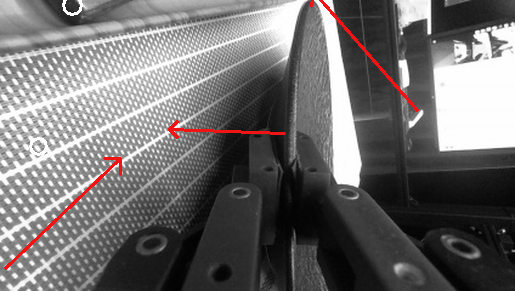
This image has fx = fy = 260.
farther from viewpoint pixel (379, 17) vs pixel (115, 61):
pixel (379, 17)
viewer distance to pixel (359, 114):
173.8 centimeters
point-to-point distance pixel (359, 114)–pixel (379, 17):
60.3 centimeters
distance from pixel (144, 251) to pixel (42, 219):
3.9 centimeters
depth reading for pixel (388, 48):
109.8 centimeters
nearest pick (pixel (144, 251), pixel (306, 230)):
pixel (144, 251)
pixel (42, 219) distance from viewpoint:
7.1 centimeters
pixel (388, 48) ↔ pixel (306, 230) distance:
122.9 centimeters
